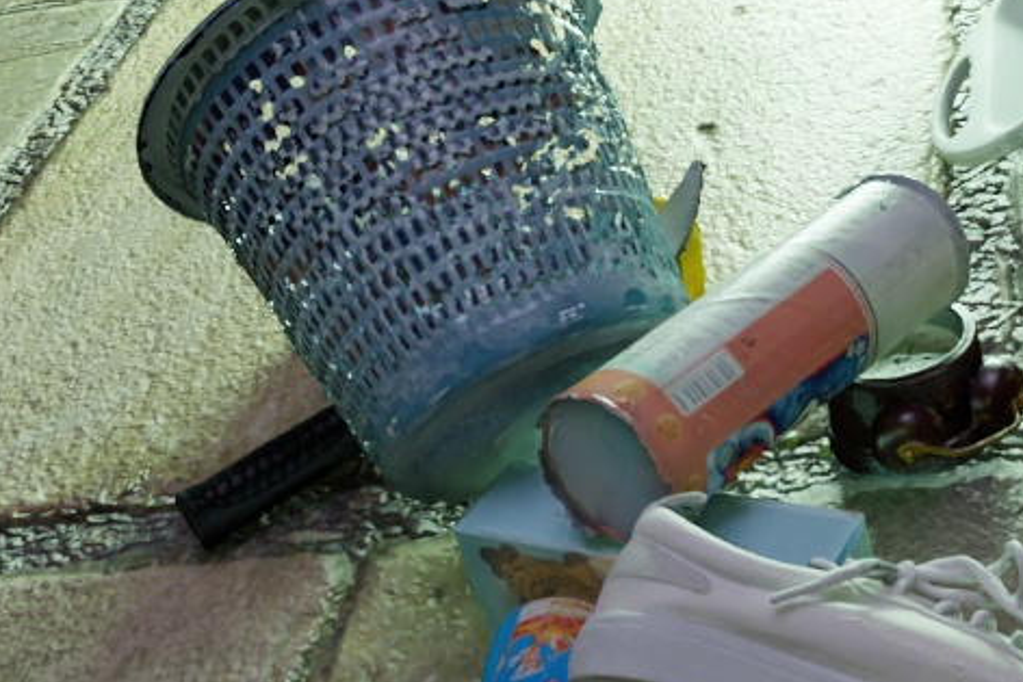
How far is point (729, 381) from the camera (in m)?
0.791
